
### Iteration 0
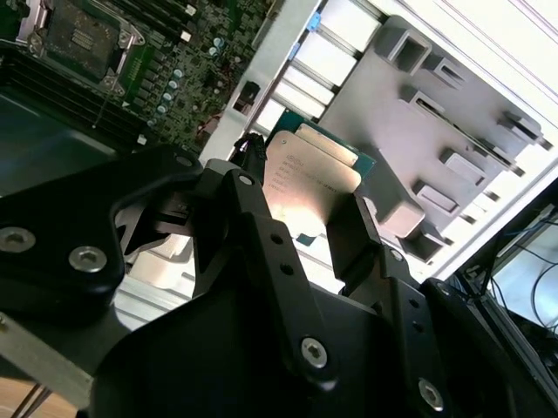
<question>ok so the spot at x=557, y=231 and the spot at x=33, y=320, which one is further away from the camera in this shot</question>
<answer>Between the spot at x=557, y=231 and the spot at x=33, y=320, the object deeper in the scene is the spot at x=557, y=231.</answer>

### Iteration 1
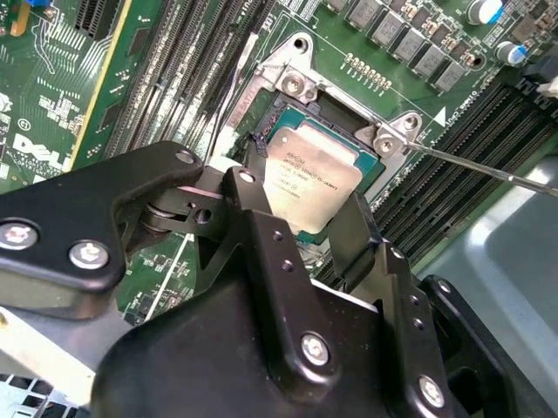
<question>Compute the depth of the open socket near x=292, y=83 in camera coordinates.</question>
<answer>The range from the camera to the open socket near x=292, y=83 is 13.3 cm.</answer>
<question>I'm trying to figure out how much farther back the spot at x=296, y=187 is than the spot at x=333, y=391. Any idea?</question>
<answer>The spot at x=296, y=187 is farther from the camera than the spot at x=333, y=391 by 8.8 cm.</answer>
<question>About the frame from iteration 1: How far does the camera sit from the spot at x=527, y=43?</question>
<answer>The camera sees the spot at x=527, y=43 at a depth of 12.8 cm.</answer>
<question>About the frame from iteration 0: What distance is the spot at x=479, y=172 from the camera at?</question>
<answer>The range from the camera to the spot at x=479, y=172 is 39.3 cm.</answer>

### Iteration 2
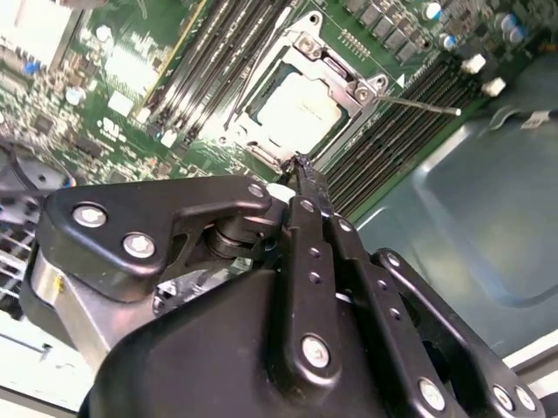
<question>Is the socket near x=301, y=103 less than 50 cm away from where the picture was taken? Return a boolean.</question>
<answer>True</answer>
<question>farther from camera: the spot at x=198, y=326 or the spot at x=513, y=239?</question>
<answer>Out of the spot at x=198, y=326 and the spot at x=513, y=239, the one further from the camera is the spot at x=513, y=239.</answer>
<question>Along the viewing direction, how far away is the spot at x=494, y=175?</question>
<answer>Measured from the camera, the spot at x=494, y=175 is 19.0 cm away.</answer>

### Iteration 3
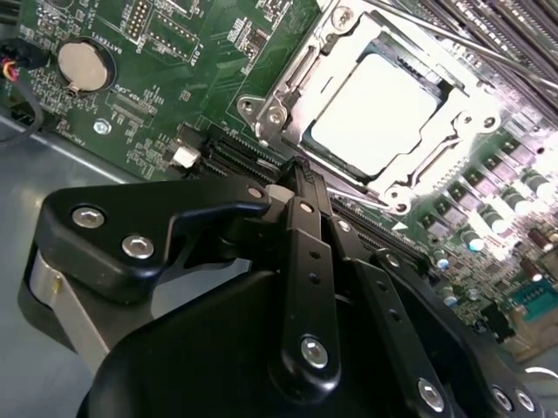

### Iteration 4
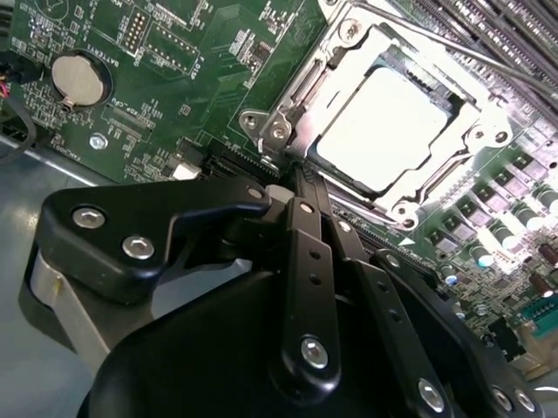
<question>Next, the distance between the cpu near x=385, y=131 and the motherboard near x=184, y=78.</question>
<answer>The segment joining the cpu near x=385, y=131 and the motherboard near x=184, y=78 has a length of 8.5 cm.</answer>

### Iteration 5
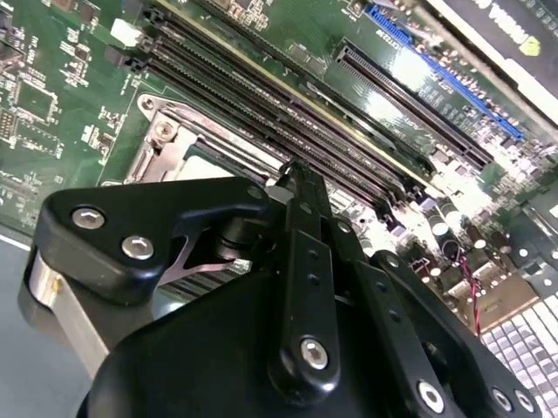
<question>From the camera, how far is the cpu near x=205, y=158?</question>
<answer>From the lens, the cpu near x=205, y=158 is about 16.8 cm away.</answer>
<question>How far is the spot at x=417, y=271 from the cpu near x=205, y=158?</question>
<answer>The cpu near x=205, y=158 lies at a distance from the spot at x=417, y=271 of about 13.6 cm.</answer>
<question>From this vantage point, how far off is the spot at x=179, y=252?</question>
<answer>The camera is separated from the spot at x=179, y=252 by 9.7 cm.</answer>
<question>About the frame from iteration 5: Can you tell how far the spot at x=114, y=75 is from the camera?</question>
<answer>Measured from the camera, the spot at x=114, y=75 is 15.3 cm away.</answer>
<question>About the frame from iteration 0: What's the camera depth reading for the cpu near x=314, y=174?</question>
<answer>The camera is separated from the cpu near x=314, y=174 by 15.0 cm.</answer>
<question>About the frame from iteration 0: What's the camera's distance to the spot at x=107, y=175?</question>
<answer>The estimated depth of the spot at x=107, y=175 from the camera is 8.9 cm.</answer>
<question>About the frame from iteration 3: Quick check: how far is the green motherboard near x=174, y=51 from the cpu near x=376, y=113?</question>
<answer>The distance separating the green motherboard near x=174, y=51 and the cpu near x=376, y=113 is roughly 8.9 cm.</answer>
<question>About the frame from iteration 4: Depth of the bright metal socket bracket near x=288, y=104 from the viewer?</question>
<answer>The distance between the lens and the bright metal socket bracket near x=288, y=104 is 14.0 cm.</answer>
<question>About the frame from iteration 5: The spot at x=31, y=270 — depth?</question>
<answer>The distance from the camera to the spot at x=31, y=270 comes out to 7.8 cm.</answer>
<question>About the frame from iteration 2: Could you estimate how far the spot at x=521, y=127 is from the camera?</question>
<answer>From the lens, the spot at x=521, y=127 is about 19.3 cm away.</answer>
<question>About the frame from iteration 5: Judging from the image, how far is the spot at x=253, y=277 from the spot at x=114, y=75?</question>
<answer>From the spot at x=253, y=277 to the spot at x=114, y=75 it is 12.1 cm.</answer>
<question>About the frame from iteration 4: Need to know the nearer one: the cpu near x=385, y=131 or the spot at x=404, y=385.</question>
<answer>Looking at the cpu near x=385, y=131 and the spot at x=404, y=385, the camera sits closer to the spot at x=404, y=385.</answer>
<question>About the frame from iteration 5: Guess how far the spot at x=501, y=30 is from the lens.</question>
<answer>Looking through the camera, the spot at x=501, y=30 is about 7.6 cm away.</answer>
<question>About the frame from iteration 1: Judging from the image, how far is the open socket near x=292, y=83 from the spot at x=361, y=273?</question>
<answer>The segment joining the open socket near x=292, y=83 and the spot at x=361, y=273 has a length of 7.7 cm.</answer>
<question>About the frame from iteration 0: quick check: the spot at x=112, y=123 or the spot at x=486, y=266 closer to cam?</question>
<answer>Comparing the spot at x=112, y=123 with the spot at x=486, y=266, the nearer to the camera is the spot at x=112, y=123.</answer>
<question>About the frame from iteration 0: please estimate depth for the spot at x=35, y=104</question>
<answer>The camera sees the spot at x=35, y=104 at a depth of 35.4 cm.</answer>
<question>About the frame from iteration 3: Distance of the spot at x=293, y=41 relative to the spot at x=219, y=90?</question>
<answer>The actual distance between the spot at x=219, y=90 and the spot at x=293, y=41 is close to 3.8 cm.</answer>
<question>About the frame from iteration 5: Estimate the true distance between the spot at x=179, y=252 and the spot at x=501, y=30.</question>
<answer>Taking depth into account, the spot at x=179, y=252 and the spot at x=501, y=30 are 9.6 cm apart.</answer>
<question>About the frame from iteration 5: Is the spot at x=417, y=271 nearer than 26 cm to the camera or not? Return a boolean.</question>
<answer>True</answer>
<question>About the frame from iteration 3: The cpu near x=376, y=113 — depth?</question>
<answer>The picture puts the cpu near x=376, y=113 at a depth of 14.8 cm.</answer>
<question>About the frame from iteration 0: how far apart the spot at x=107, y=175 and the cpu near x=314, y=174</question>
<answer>In the real scene, the spot at x=107, y=175 and the cpu near x=314, y=174 are separated by 8.5 cm, point to point.</answer>
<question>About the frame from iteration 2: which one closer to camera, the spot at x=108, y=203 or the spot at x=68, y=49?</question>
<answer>Between the spot at x=68, y=49 and the spot at x=108, y=203, the nearer to the camera turns out to be the spot at x=108, y=203.</answer>
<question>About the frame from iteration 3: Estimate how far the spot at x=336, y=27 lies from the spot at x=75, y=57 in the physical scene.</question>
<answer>As the crow flies, the spot at x=75, y=57 to the spot at x=336, y=27 is 10.7 cm.</answer>
